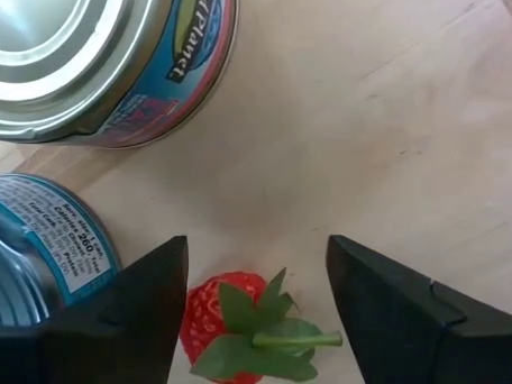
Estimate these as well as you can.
[request] What side-to-side motion aligns the claw with the red strawberry at (230, 316)? Round it. Say it as you would aloud.
[reply] left one centimetre
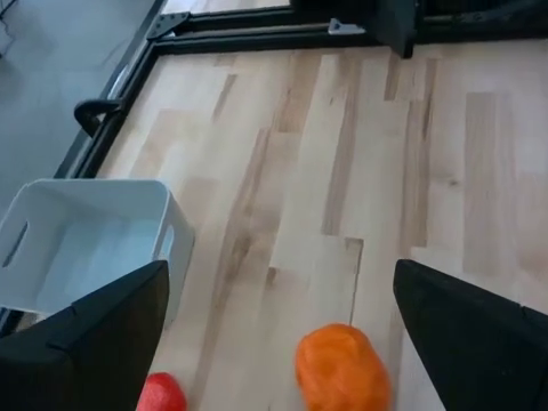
[request] What side-to-side motion aligns the claw with the orange fruit at (340, 365)? Round it. Say it as you would aloud.
[reply] right five centimetres
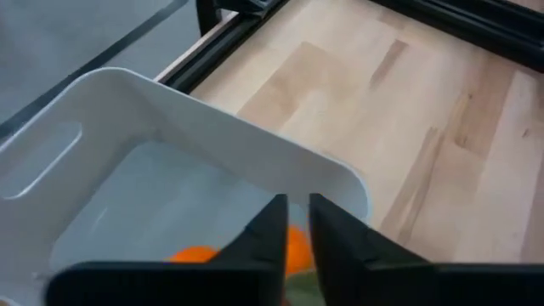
[request] What side-to-side motion aligns the claw with the white plastic bin at (184, 136)? Round it. Say it as you would aloud.
[reply] left eight centimetres
